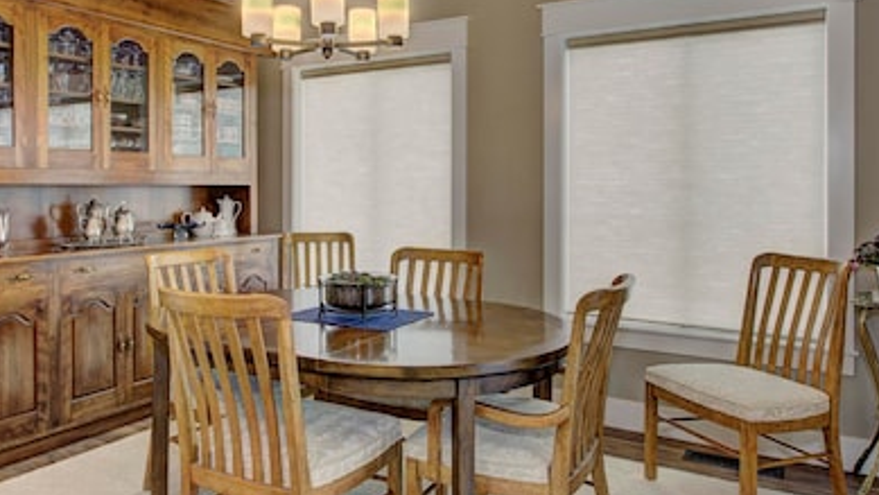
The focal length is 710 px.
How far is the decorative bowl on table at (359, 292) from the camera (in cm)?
272.1
